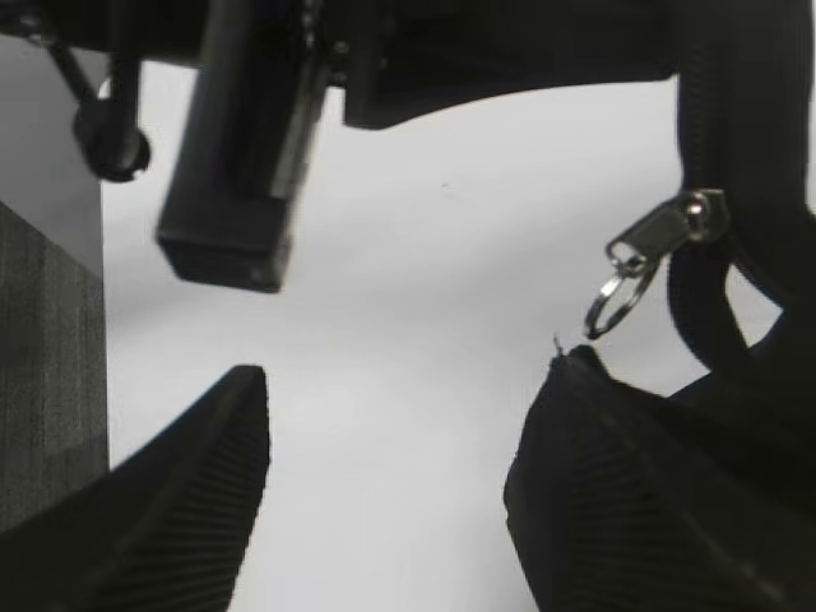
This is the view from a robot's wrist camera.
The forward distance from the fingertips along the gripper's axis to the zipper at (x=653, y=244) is 31 millimetres.
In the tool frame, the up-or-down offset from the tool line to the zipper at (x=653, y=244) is 23 millimetres up.
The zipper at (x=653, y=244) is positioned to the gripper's right.
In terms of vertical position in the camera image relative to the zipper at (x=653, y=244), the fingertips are further down.
